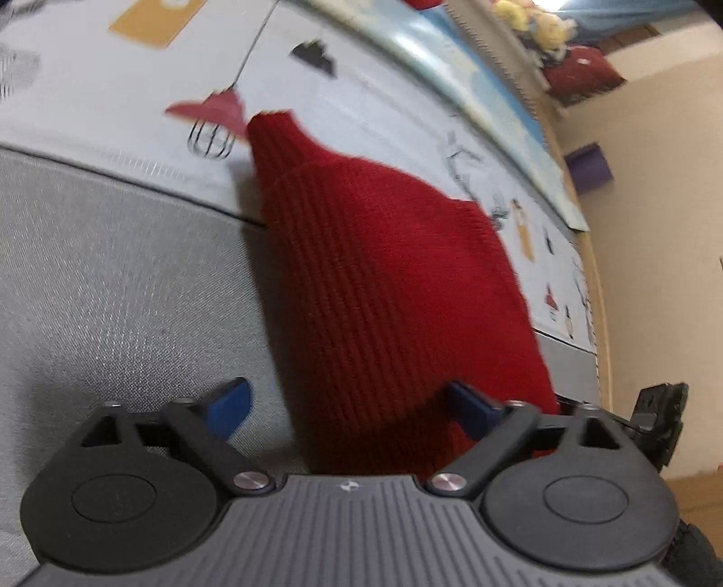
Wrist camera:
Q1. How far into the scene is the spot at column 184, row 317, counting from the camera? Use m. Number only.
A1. 0.157

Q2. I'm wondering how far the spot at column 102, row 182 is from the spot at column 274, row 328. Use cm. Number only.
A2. 13.3

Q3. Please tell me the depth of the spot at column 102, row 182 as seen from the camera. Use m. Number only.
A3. 0.137

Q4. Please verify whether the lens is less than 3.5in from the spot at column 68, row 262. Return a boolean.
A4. false

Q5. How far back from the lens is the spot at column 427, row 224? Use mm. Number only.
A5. 190

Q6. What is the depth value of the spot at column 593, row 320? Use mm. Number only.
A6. 851

